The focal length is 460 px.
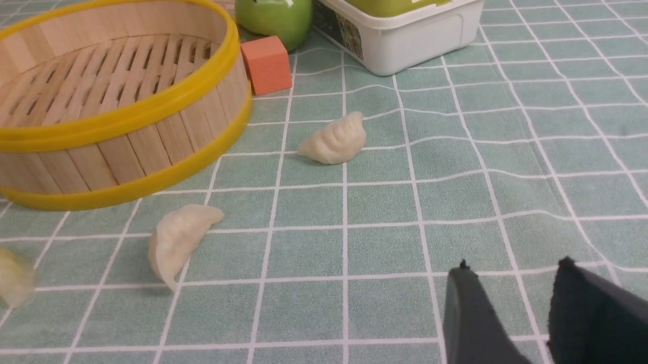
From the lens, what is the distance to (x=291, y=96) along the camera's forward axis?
1.356 feet

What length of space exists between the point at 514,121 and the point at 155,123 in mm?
264

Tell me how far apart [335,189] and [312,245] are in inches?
2.01

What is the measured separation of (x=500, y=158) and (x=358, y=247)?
0.129 metres

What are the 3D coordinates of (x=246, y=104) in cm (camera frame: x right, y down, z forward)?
(-7.3, -7.2, 38.5)

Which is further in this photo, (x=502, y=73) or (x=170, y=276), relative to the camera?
(x=502, y=73)

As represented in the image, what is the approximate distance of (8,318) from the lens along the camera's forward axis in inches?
10.27

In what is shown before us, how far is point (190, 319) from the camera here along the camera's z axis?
252 mm

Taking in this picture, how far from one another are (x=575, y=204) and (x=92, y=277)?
0.302m

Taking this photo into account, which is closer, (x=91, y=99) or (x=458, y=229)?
(x=458, y=229)

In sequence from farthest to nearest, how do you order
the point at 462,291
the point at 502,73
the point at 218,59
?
the point at 502,73
the point at 218,59
the point at 462,291

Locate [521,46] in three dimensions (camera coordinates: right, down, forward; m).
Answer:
(0.183, -0.141, 0.449)

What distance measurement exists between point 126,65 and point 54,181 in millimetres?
158

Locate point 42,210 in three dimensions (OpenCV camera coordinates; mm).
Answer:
(-206, 14, 326)

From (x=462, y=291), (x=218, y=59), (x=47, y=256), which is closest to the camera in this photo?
(x=462, y=291)

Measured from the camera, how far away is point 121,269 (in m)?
0.281

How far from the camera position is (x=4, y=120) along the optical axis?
1.207ft

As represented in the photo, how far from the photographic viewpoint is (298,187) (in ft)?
1.059

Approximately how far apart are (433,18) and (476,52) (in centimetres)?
7.0

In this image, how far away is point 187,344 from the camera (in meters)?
0.241

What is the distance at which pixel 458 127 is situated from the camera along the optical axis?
359mm

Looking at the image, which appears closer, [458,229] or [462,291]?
[462,291]

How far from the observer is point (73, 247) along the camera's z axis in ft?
0.975
